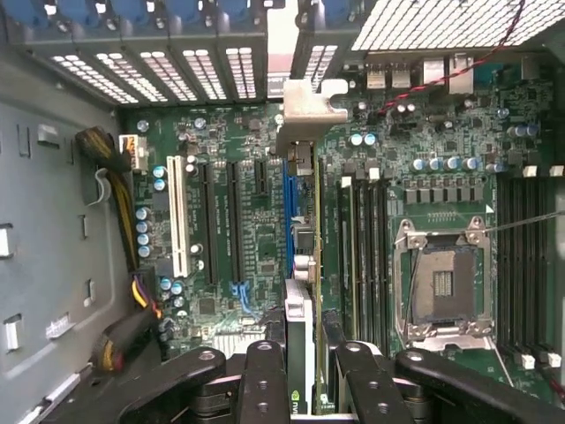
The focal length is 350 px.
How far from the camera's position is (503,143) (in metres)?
0.265

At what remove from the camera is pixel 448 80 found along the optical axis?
0.233m

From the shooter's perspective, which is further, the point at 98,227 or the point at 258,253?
the point at 258,253

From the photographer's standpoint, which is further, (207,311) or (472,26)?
(207,311)

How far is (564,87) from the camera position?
0.850ft

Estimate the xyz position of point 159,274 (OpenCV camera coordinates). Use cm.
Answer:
(-9.0, 4.3, 25.6)

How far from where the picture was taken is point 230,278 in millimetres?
262

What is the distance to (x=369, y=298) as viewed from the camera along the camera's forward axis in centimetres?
26.4

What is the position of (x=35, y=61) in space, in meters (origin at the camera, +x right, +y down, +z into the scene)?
(-0.116, -0.073, 0.162)

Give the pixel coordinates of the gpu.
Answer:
[305, 238]

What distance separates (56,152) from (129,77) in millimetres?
56

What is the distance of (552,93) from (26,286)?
0.363 metres

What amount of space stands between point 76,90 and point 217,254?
0.454ft

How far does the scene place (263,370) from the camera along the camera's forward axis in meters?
0.092

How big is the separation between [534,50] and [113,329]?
0.322 m

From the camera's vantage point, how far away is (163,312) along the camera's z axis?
26.2cm

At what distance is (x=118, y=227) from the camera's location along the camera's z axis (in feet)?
0.809

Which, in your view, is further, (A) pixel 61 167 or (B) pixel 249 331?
(B) pixel 249 331
